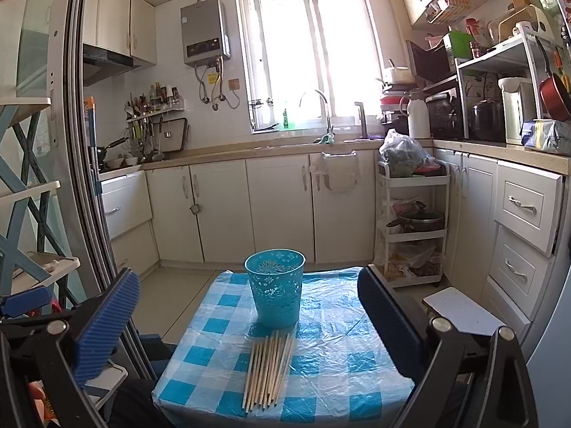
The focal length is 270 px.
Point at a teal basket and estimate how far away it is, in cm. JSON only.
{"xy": [269, 284], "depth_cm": 53.6}
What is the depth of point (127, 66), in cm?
163.5
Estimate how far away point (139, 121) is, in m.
2.089
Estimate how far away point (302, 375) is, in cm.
41.2
